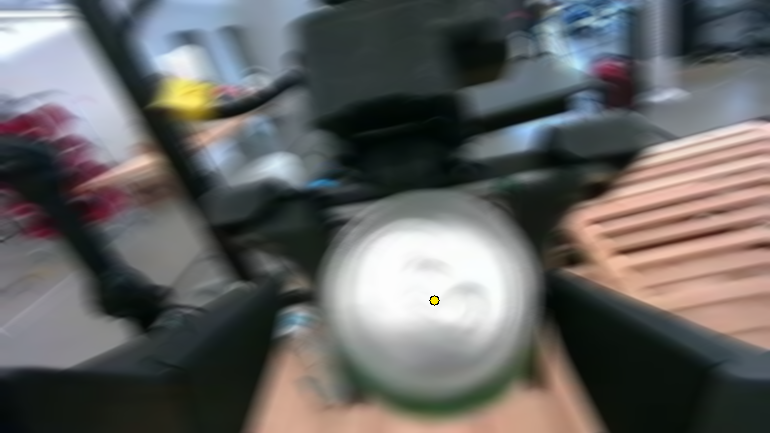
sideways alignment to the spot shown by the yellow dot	right 0.3 centimetres
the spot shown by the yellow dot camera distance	9.7 centimetres
